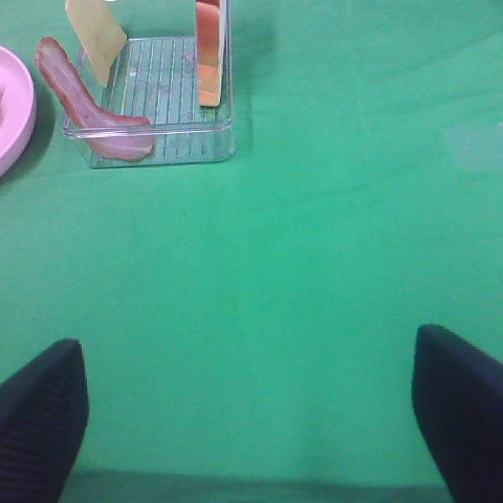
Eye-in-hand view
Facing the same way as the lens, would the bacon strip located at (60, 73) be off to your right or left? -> left
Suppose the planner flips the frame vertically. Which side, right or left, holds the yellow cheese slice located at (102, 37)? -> left
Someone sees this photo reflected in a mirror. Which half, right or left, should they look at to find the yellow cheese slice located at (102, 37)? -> right
